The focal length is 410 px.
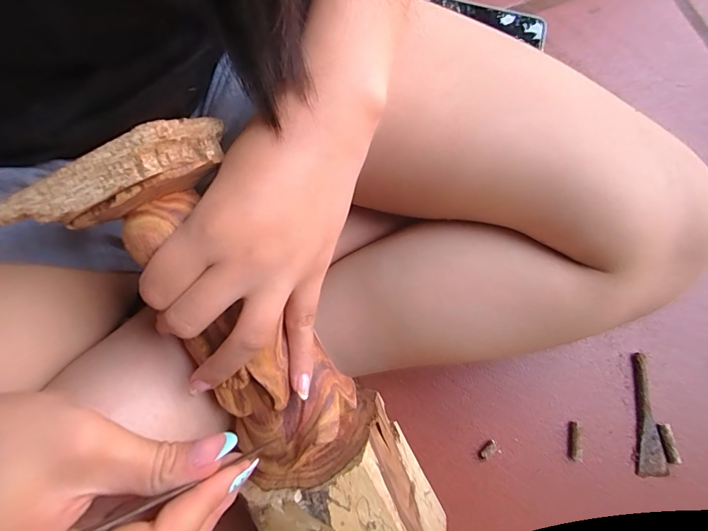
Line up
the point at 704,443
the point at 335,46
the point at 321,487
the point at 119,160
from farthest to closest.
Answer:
the point at 704,443 > the point at 321,487 > the point at 335,46 > the point at 119,160

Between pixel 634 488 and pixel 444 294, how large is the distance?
0.887 ft

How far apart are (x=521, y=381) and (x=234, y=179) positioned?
11.99 inches

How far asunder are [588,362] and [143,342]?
0.362 m

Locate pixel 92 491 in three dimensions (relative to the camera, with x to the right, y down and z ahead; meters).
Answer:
(-0.095, 0.082, 0.149)

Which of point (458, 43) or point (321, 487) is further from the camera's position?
point (458, 43)

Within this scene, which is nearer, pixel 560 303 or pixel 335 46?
pixel 335 46

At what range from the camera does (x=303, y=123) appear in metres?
0.189

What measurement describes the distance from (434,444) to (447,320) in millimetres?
145

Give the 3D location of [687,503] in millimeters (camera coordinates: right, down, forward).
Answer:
(287, 205, 354)

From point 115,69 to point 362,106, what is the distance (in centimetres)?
13.4

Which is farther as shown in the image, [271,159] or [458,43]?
[458,43]

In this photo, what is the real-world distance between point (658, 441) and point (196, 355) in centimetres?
38.8

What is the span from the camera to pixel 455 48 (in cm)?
27.4

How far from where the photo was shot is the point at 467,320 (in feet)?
0.857

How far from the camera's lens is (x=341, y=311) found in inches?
11.21

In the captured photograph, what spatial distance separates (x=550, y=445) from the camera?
0.354 metres

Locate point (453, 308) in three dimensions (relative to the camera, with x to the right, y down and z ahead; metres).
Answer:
(0.063, 0.028, 0.261)

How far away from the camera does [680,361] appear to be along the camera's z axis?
37.8cm

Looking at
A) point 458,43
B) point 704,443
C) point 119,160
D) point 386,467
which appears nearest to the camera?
point 119,160

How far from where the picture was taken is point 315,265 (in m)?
0.211

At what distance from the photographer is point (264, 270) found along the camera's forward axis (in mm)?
189

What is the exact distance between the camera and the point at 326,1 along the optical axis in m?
0.182
